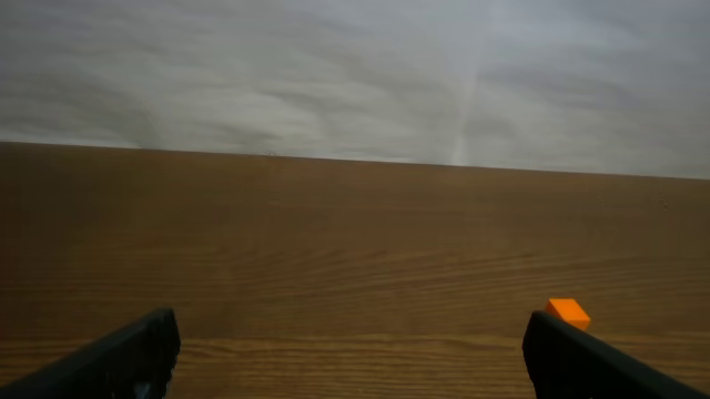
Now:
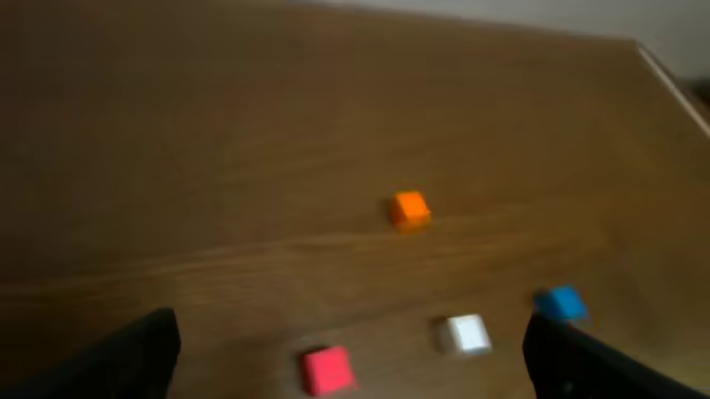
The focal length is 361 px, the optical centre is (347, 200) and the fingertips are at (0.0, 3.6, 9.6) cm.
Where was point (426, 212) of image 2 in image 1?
[585, 318]
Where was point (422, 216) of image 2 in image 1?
[581, 322]
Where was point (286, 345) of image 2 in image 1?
out of view
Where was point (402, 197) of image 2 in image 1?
[556, 303]
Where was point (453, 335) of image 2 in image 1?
out of view
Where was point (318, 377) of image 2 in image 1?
out of view
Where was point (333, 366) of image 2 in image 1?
out of view
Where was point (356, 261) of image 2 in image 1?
[515, 362]
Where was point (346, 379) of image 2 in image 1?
out of view
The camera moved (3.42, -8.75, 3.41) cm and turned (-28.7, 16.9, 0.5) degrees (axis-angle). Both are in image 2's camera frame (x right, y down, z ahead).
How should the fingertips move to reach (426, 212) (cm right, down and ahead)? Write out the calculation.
Same point in image 1: (585, 318)
Lens distortion: small
Corrected for the turn = (585, 318) rotated by (28.7, -16.9, -0.5) degrees = (449, 127)
Disparity in y = 127 − 212 = -85 px
Pixels from centre = 127 − 200 = -73 px
Depth = (focal length × move down − pixels from centre × move ahead) ÷ disparity = (361 × (-8.75) − (-73) × 3.41) ÷ (-85) = (-3158.75 − (-248.93)) ÷ (-85) = -2909.82 ÷ (-85) = 34.2 cm
Right of the camera = (x − centre x) × depth ÷ focal length = (426 − 347) × 34.2 ÷ 361 = 7.5 cm
Down from the camera = (y − centre y) × depth ÷ focal length = (212 − 200) × 34.2 ÷ 361 = 1.1 cm
From the fingertips = (right, down, depth) − fingertips = (7.5, 1.1, 34.2) − (0.0, 3.6, 9.6) = (7.5, -2.5, 24.6) cm
Would the fingertips close on that exact spot? no
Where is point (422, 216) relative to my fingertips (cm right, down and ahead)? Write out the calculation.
Same point in image 1: (581, 322)
Lens distortion: small
Corrected for the turn = (581, 322) rotated by (28.7, -16.9, -0.5) degrees = (445, 130)
Disparity in y = 130 − 216 = -86 px
Pixels from centre = 130 − 200 = -70 px
Depth = (focal length × move down − pixels from centre × move ahead) ÷ disparity = (361 × (-8.75) − (-70) × 3.41) ÷ (-86) = (-3158.75 − (-238.7)) ÷ (-86) = -2920.05 ÷ (-86) = 34.0 cm
Right of the camera = (x − centre x) × depth ÷ focal length = (422 − 347) × 34.0 ÷ 361 = 7.1 cm
Down from the camera = (y − centre y) × depth ÷ focal length = (216 − 200) × 34.0 ÷ 361 = 1.5 cm
From the fingertips = (right, down, depth) − fingertips = (7.1, 1.5, 34.0) − (0.0, 3.6, 9.6) = (7.1, -2.1, 24.4) cm
Would the fingertips close on that exact spot? no
